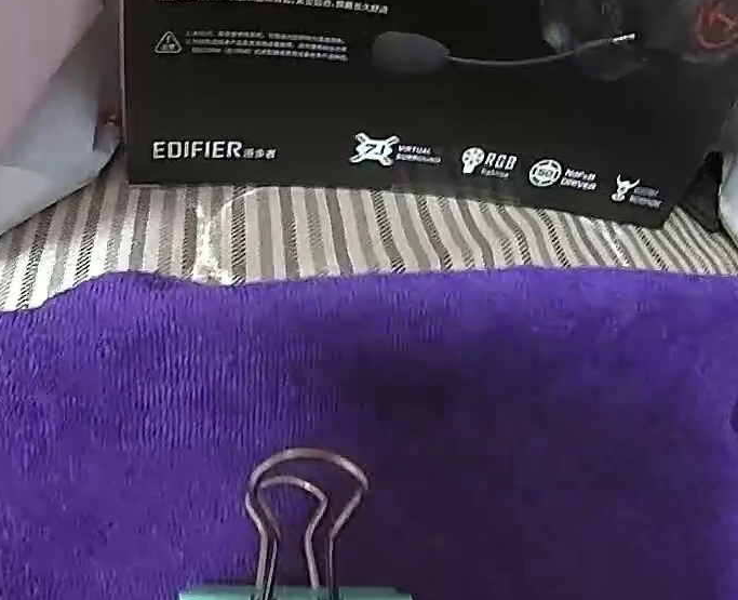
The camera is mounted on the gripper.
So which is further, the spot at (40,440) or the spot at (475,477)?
the spot at (475,477)

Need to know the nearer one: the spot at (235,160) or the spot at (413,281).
the spot at (413,281)

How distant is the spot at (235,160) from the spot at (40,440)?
4.8 inches

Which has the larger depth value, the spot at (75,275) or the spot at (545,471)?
the spot at (75,275)

